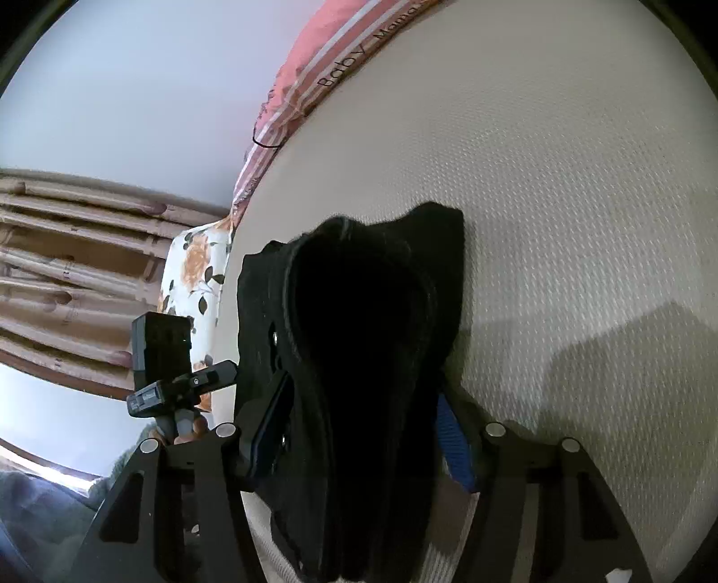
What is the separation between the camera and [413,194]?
0.150m

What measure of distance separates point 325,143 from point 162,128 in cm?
72.0

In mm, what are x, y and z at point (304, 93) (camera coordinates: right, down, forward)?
(-79, -313, 313)

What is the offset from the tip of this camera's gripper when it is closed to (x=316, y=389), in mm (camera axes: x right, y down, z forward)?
(-14, -12, -49)

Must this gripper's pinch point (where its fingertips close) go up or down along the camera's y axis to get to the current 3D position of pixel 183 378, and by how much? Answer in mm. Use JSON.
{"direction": "down", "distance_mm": 25}

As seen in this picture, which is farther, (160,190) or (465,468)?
(160,190)

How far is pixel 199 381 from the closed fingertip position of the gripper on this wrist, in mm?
160

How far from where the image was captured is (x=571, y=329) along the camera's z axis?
73 millimetres

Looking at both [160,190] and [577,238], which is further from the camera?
[160,190]

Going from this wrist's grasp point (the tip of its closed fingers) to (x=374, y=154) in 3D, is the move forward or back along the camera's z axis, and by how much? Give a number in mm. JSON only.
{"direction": "forward", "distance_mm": 64}

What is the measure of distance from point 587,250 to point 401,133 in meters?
0.151

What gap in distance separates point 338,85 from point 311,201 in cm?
21.1

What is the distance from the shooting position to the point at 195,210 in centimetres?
106.7

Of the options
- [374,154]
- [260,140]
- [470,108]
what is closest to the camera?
[470,108]

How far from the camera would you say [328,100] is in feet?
1.054

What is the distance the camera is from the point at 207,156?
739mm

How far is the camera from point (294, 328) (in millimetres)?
80

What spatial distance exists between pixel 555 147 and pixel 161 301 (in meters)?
1.089

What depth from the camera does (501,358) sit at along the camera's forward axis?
93 millimetres

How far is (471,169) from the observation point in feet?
0.386

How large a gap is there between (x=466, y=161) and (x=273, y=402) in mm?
139

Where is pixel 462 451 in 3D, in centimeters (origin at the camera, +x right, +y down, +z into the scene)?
(3.0, 4.1, 6.8)

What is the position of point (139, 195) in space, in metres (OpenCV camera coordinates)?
(-0.979, -0.498, 0.884)

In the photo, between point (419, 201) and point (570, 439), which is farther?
point (419, 201)

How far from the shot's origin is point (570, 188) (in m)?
0.076

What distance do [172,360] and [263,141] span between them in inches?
15.88

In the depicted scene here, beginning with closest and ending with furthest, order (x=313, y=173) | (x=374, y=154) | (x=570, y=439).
1. (x=570, y=439)
2. (x=374, y=154)
3. (x=313, y=173)
